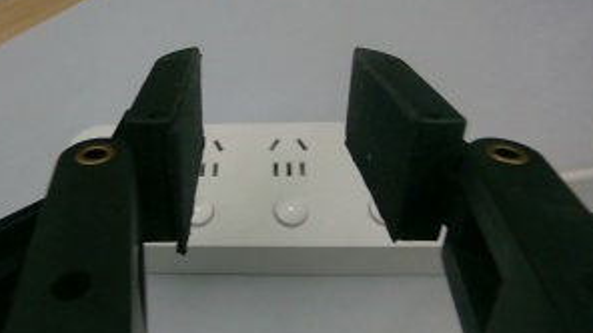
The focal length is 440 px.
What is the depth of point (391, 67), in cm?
10.0
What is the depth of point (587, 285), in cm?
5.3
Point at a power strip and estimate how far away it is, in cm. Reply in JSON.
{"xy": [285, 215], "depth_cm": 19.3}
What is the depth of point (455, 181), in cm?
8.0
